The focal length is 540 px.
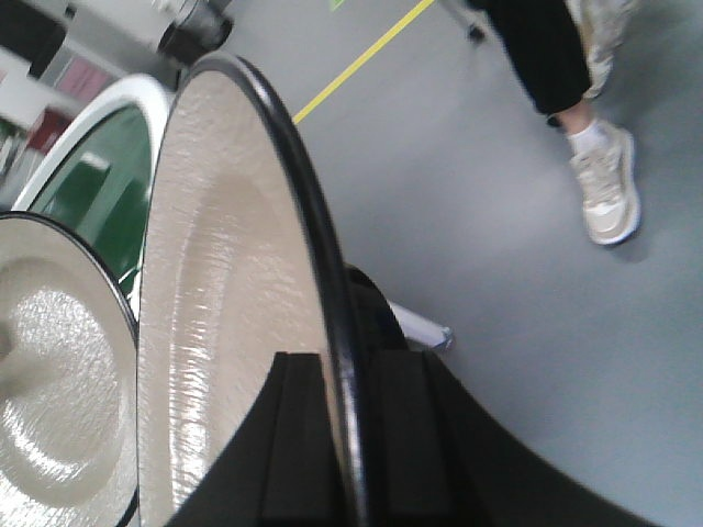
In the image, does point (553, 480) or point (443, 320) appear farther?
point (443, 320)

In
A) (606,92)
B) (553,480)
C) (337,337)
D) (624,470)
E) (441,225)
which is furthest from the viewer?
(441,225)

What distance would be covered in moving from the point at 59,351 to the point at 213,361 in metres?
0.179

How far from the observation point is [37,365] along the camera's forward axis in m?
0.357

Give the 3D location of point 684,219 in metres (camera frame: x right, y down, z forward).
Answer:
(0.664, -0.051, 1.087)

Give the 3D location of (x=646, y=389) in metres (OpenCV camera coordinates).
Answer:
(0.552, 0.271, 1.021)

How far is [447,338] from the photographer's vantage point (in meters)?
1.400

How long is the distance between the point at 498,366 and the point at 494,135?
0.655m

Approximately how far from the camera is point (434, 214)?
5.281 ft

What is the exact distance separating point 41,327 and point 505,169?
1.293m

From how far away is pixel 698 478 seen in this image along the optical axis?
35.60 inches

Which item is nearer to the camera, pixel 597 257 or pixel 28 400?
pixel 28 400

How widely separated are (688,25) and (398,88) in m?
0.961

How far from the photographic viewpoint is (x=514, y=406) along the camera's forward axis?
47.36 inches

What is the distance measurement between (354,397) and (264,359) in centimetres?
10.0

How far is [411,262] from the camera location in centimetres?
160.7

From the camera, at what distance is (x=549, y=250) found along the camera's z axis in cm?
127.6

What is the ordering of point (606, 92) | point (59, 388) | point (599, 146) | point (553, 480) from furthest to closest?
point (606, 92)
point (599, 146)
point (59, 388)
point (553, 480)

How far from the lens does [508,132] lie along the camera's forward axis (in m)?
1.502

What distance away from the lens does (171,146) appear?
218mm

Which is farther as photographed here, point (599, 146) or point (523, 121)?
point (523, 121)

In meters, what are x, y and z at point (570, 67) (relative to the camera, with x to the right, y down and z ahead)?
(0.446, -0.360, 1.108)

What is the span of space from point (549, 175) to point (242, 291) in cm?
128.3
